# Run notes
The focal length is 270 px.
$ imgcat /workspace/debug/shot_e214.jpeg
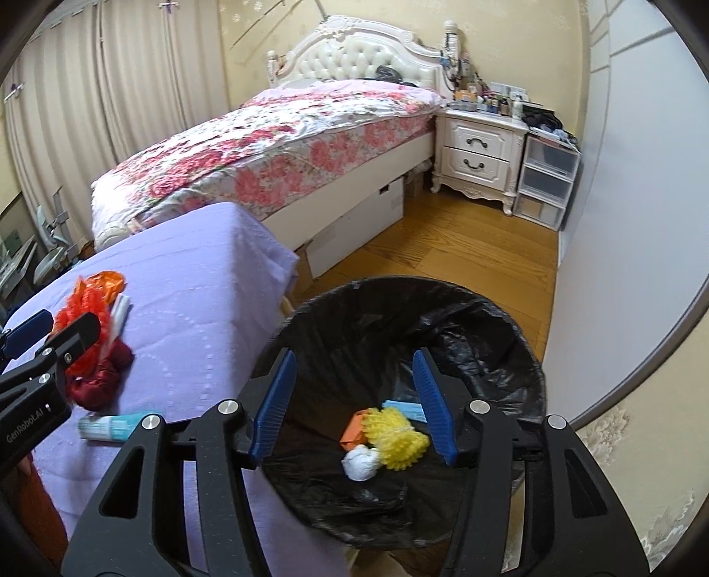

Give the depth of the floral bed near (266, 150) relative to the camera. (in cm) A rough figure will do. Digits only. 66
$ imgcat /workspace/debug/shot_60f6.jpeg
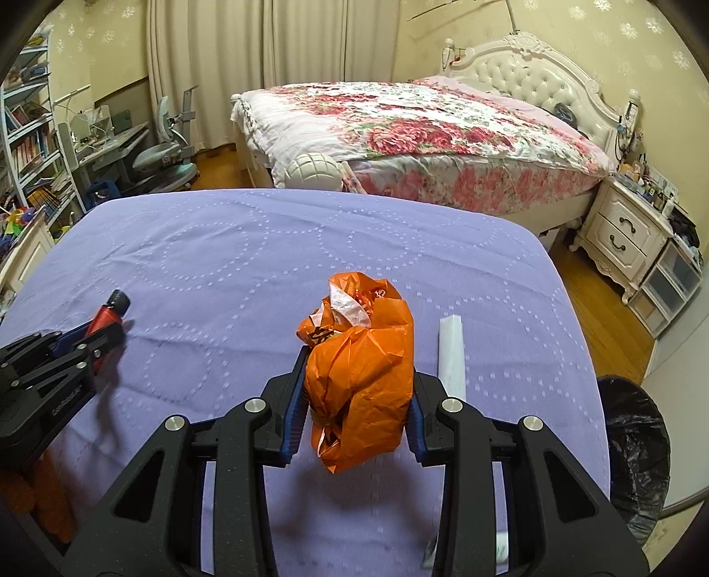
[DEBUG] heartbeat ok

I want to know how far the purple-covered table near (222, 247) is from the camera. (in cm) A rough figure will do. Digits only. 24
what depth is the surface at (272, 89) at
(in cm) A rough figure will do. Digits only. 126
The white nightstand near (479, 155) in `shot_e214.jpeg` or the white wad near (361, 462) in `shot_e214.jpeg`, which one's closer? white wad
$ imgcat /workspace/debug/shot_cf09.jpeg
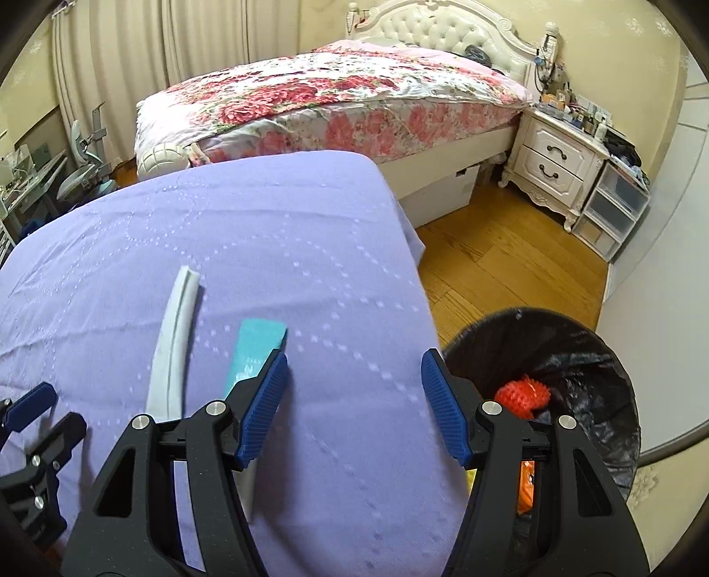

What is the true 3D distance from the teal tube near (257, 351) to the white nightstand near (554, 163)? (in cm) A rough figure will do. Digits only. 162
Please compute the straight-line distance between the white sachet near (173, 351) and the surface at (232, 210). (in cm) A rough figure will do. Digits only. 12
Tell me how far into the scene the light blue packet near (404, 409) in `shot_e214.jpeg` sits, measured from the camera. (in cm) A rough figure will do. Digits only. 30
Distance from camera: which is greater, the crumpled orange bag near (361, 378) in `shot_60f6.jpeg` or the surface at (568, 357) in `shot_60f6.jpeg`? surface at (568, 357) in `shot_60f6.jpeg`
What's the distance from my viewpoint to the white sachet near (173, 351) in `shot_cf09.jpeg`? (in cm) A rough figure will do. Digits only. 11
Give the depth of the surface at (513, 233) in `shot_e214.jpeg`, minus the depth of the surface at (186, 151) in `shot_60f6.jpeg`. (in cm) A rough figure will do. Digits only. -34
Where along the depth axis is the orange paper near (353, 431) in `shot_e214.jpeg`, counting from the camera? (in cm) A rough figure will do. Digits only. 29
